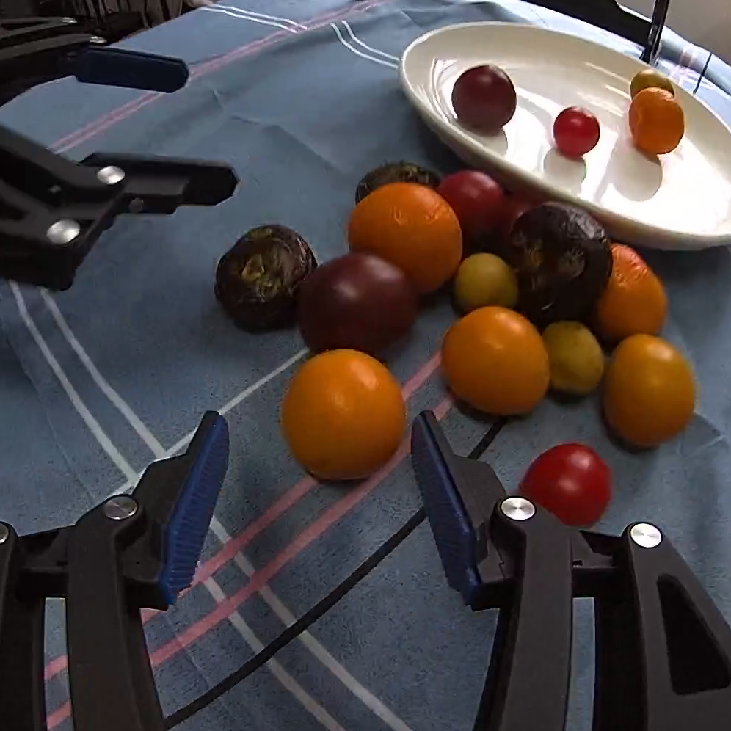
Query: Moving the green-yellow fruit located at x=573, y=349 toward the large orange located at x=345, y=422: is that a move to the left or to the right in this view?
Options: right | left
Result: left
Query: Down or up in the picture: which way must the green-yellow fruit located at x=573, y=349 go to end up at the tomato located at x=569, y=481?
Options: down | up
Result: down
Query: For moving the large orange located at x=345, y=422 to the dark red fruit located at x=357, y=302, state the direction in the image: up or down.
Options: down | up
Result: up
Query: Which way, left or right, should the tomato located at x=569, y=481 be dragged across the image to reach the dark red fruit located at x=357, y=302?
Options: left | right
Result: left
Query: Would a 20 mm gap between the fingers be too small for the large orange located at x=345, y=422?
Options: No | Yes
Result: Yes
